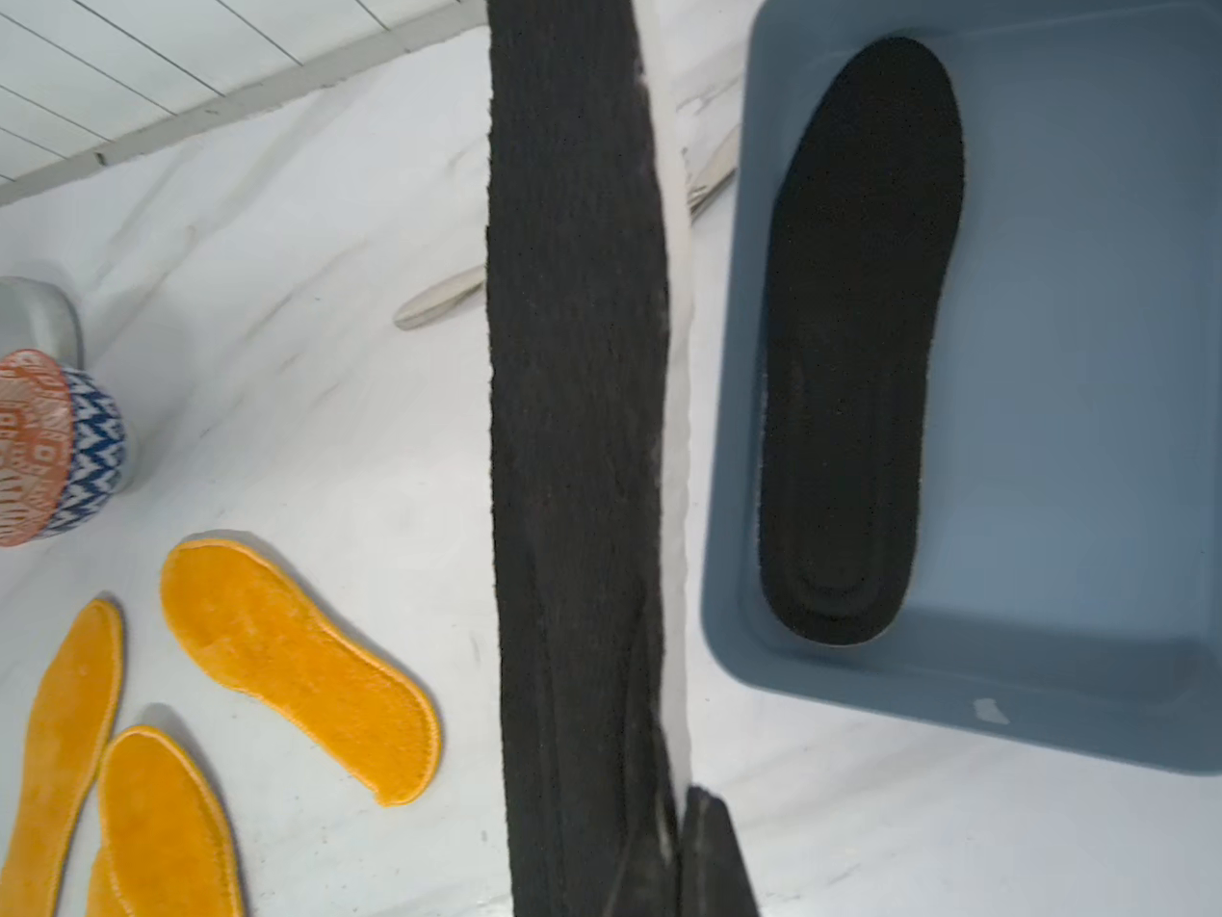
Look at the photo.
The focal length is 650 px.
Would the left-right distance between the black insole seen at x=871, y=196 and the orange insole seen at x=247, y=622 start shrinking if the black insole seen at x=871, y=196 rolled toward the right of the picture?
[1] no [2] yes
[1]

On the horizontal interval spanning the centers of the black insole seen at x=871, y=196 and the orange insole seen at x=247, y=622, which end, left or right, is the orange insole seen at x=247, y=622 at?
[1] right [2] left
[2]

